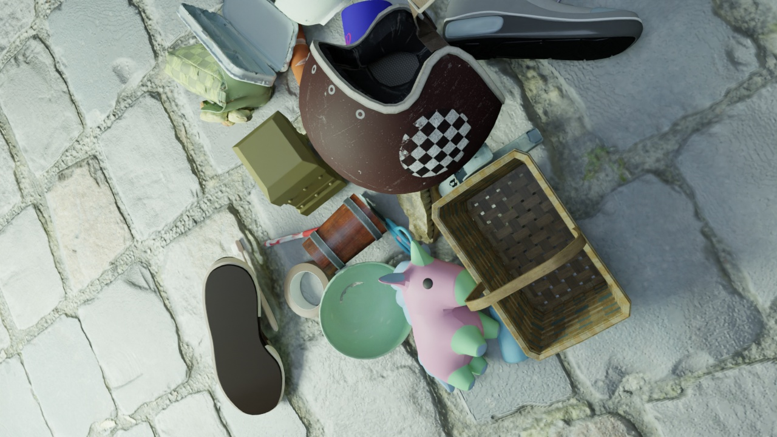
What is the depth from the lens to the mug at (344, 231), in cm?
87.5
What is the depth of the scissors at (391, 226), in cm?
88.0
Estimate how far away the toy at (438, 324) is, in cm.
80.7
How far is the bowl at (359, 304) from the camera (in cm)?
86.6
